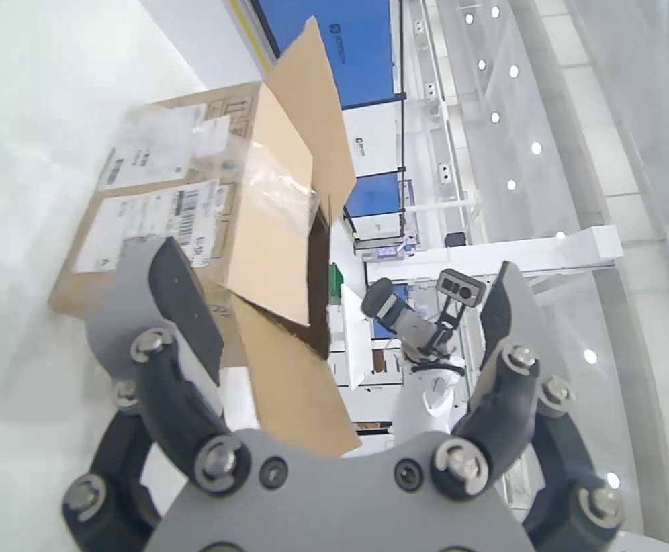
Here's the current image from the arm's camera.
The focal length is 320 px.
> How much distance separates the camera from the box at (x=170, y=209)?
10.5 inches
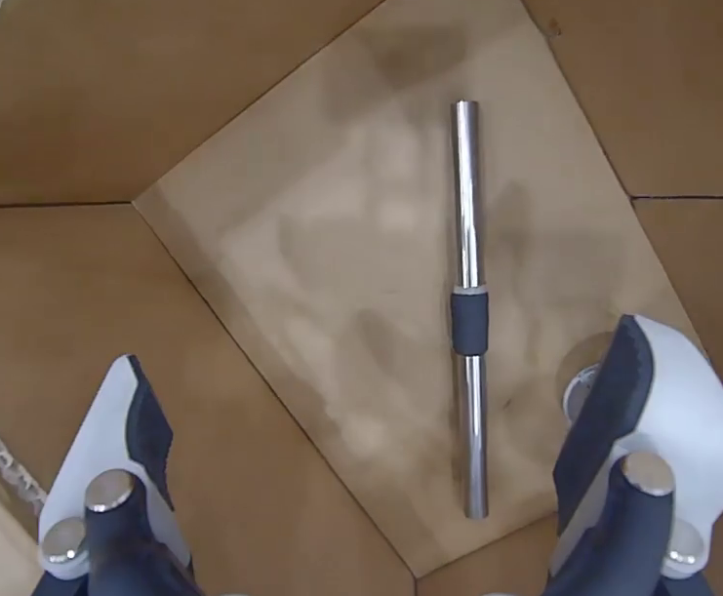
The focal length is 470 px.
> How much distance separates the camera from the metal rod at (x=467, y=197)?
9.0 inches
